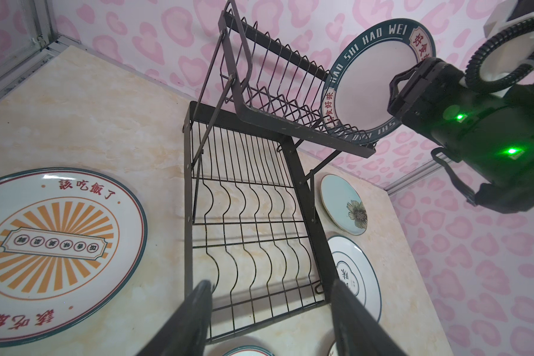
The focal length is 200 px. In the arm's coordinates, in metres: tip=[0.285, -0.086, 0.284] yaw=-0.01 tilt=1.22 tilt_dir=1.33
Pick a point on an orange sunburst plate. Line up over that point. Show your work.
Orange sunburst plate: at (54, 241)
Where the gripper would land: (166, 331)
Gap right in the image ≈ -0.165 m
Gap up in the image ≈ 0.085 m
Image right, in the arm's axes = (cos(yaw), sin(yaw)) = (cos(-0.01), sin(-0.01)) = (1.000, -0.010)
Image up, in the arm's axes = (-sin(yaw), cos(yaw)) = (0.010, 1.000)
Move = gap right × image right + gap up × image up = -0.165 × (1.000, -0.010) + 0.085 × (0.010, 1.000) = (-0.164, 0.087) m
Target = tip + move = (0.285, -0.086) + (-0.164, 0.087) = (0.121, 0.001) m
Distance to move = √((-0.164)² + 0.087²) = 0.186 m
Lined up before moving (within 0.02 m)? 0.186 ≥ 0.02, so no
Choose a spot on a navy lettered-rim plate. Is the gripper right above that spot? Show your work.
Navy lettered-rim plate: at (359, 89)
Where the gripper would land: (166, 331)
Gap right in the image ≈ 0.160 m
Gap up in the image ≈ 0.295 m
Image right, in the arm's axes = (cos(yaw), sin(yaw)) = (cos(-0.01), sin(-0.01)) = (1.000, -0.010)
Image up, in the arm's axes = (-sin(yaw), cos(yaw)) = (0.010, 1.000)
Move = gap right × image right + gap up × image up = 0.160 × (1.000, -0.010) + 0.295 × (0.010, 1.000) = (0.163, 0.293) m
Target = tip + move = (0.285, -0.086) + (0.163, 0.293) = (0.448, 0.207) m
Distance to move = √(0.163² + 0.293²) = 0.335 m
Lined up (within 0.02 m)? 0.335 ≥ 0.02, so no
